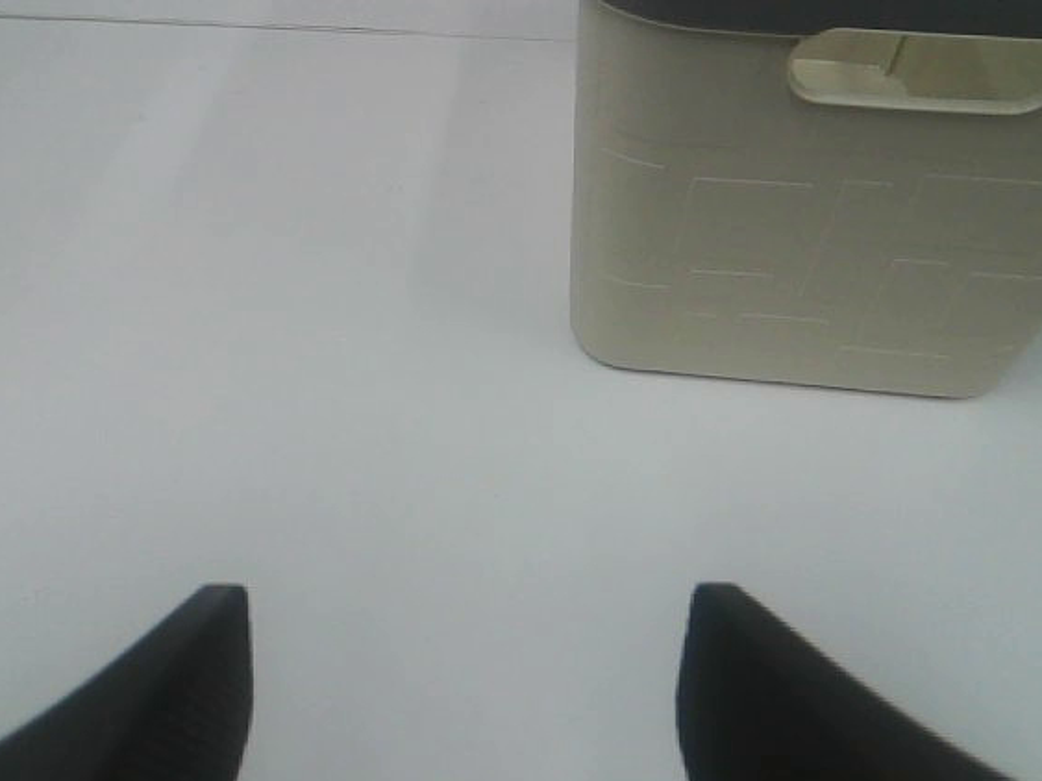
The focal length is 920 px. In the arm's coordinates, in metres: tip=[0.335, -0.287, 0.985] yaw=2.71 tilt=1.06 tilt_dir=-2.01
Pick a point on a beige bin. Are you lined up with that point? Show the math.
Beige bin: at (806, 243)
Spot straight below the gripper: below the picture
Gap right in the picture ≈ 0.151 m
Gap up in the picture ≈ 0.252 m
Picture right, in the arm's axes = (cos(yaw), sin(yaw)) = (cos(2.71), sin(2.71)) = (-0.908, 0.418)
Picture up, in the arm's axes = (-sin(yaw), cos(yaw)) = (-0.418, -0.908)
Move = gap right * picture right + gap up * picture up = 0.151 * (-0.908, 0.418) + 0.252 * (-0.418, -0.908) = (-0.242, -0.166) m
Target = tip + move = (0.335, -0.287) + (-0.242, -0.166) = (0.093, -0.453) m
Distance to move = sqrt((-0.242)^2 + (-0.166)^2) = 0.293 m
Lined up (within 0.02 m)? 0.293 >= 0.02, so no
